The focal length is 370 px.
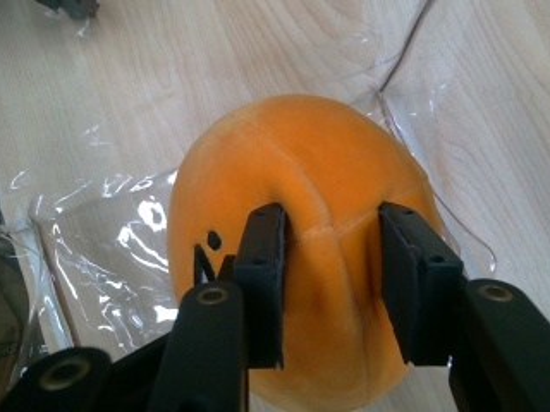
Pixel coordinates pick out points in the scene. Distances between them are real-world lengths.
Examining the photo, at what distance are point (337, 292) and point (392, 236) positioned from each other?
0.019 meters

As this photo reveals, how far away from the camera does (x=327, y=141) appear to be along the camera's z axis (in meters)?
0.109

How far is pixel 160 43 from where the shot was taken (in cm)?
24.5

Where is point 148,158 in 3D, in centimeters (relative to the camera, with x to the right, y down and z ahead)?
(-7.9, -3.0, 24.0)

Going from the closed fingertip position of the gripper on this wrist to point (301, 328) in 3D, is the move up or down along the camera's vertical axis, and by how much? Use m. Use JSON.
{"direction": "down", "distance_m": 0.025}

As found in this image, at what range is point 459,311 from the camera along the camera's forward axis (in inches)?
2.75

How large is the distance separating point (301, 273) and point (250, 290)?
0.022m

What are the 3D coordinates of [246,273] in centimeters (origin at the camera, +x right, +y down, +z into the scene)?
(-0.5, 1.3, 7.4)

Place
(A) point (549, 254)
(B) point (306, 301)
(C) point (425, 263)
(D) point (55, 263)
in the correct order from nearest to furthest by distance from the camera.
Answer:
1. (C) point (425, 263)
2. (B) point (306, 301)
3. (A) point (549, 254)
4. (D) point (55, 263)

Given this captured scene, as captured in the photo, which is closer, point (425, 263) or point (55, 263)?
point (425, 263)

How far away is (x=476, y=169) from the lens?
22.2cm

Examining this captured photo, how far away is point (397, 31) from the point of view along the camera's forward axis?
232 millimetres

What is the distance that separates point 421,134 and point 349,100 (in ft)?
0.163

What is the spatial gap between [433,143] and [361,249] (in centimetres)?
16.1

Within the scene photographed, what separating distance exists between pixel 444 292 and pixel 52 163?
0.251 m

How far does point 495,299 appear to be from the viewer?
66 millimetres

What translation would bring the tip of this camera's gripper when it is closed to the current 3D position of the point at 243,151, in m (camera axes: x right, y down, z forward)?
(-0.025, -0.023, 0.001)

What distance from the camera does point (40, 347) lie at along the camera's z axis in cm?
24.4

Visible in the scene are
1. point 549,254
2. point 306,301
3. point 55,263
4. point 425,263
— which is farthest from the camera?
point 55,263

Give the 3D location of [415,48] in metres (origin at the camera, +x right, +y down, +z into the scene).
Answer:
(0.089, -0.100, 0.230)

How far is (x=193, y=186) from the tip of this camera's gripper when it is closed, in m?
0.055

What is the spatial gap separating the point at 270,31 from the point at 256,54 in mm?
17

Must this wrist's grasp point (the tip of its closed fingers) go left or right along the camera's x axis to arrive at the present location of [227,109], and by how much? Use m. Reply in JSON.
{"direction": "left", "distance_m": 0.045}

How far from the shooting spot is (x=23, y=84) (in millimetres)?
252

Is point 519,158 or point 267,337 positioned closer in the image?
point 267,337

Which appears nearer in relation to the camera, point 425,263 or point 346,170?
point 425,263

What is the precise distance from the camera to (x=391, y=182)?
11.0 cm
